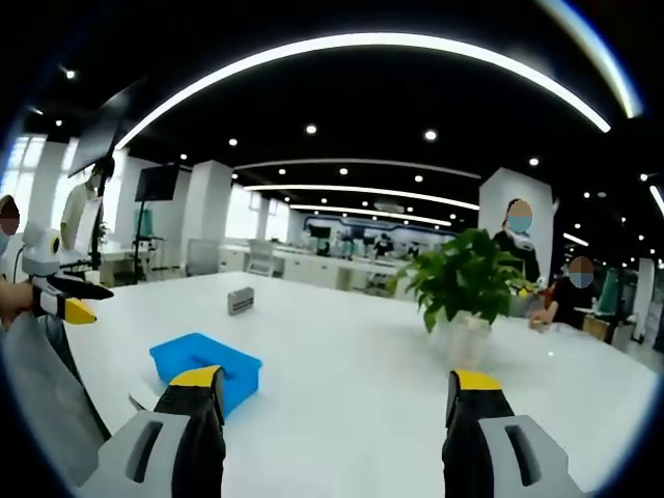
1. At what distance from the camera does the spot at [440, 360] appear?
47.3 centimeters.
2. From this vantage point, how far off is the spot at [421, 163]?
327.7 centimeters.
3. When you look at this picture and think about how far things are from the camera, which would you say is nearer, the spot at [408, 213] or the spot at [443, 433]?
The spot at [443, 433].
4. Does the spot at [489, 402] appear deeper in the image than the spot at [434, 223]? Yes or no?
No.
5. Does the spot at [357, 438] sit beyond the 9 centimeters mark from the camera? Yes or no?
Yes.
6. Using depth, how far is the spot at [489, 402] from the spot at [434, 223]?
511.7 centimeters.
